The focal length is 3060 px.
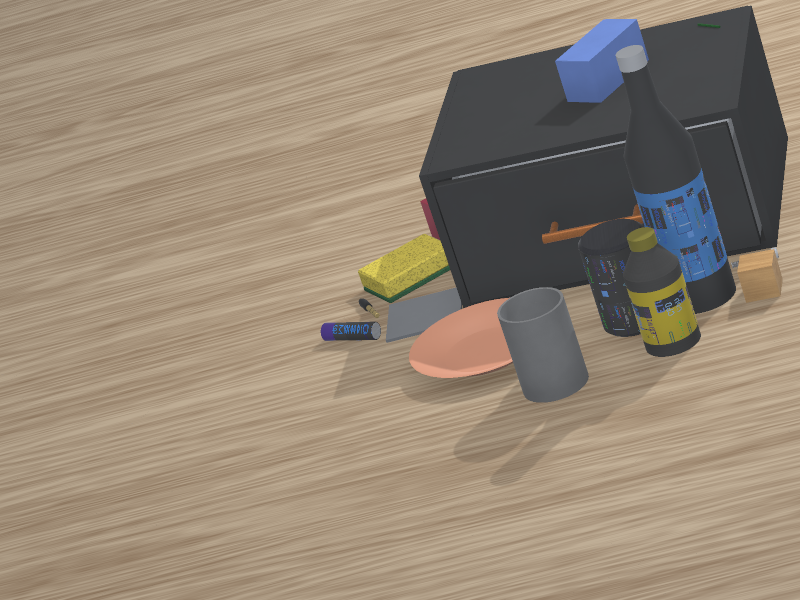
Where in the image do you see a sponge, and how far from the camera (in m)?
(405,269), 3.574 m

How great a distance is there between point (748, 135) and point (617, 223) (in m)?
0.18

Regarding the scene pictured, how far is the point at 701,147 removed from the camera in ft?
10.97

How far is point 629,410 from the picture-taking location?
3.18 m

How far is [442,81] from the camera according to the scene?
4.13 metres

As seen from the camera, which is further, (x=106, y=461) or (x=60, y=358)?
(x=60, y=358)

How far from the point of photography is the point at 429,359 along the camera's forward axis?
3.39m

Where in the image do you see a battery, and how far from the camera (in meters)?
(350, 331), 3.505 meters

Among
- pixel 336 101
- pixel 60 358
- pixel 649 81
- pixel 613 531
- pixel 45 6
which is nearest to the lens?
pixel 613 531

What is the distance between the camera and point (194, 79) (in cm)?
442.2

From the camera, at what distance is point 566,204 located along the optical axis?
3.40m

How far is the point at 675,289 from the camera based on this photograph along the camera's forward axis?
10.585ft

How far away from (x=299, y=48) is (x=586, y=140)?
1.10 metres

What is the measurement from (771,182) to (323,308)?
21.79 inches

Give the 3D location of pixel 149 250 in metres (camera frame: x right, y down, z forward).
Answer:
(-0.321, -0.063, 3.927)

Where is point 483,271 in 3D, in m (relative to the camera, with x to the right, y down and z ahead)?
(0.094, -0.032, 3.461)

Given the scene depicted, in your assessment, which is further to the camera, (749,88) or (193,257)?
(193,257)

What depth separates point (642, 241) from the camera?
321.1 centimetres

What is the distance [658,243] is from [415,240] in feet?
1.41
